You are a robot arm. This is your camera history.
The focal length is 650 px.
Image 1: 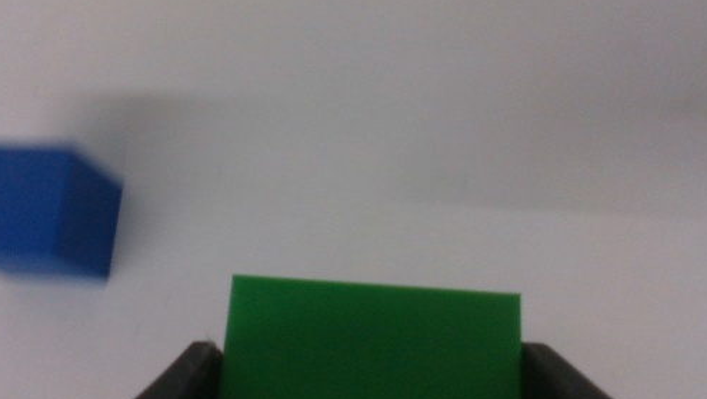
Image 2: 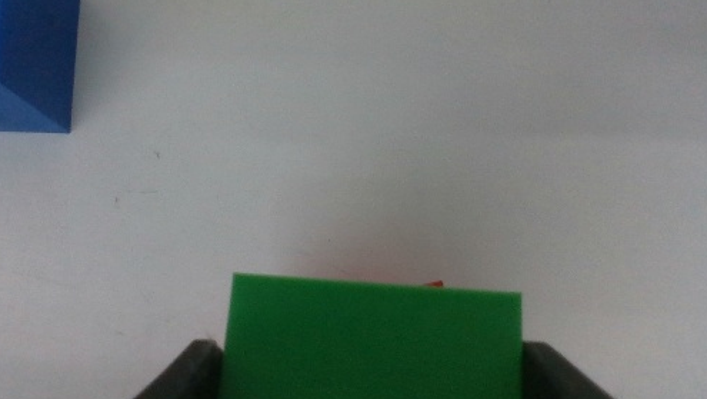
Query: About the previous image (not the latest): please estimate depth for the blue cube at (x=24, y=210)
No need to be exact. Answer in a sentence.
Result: It's 24 centimeters away.
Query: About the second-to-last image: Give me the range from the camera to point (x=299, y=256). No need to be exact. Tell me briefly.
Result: 29 centimeters or so.
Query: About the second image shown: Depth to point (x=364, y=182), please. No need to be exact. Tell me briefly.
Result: 22 centimeters, roughly.
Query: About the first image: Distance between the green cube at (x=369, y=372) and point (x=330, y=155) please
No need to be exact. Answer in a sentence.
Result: It's about 20 centimeters.
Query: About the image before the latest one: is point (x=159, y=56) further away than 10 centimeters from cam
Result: yes
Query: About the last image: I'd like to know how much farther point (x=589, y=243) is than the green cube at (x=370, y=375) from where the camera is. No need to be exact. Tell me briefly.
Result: by 11 centimeters
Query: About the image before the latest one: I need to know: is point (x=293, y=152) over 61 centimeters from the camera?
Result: no
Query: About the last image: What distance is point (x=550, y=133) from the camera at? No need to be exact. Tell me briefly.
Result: Depth: 22 centimeters.
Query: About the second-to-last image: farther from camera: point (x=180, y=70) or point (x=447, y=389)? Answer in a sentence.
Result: Point (x=180, y=70) is deeper.
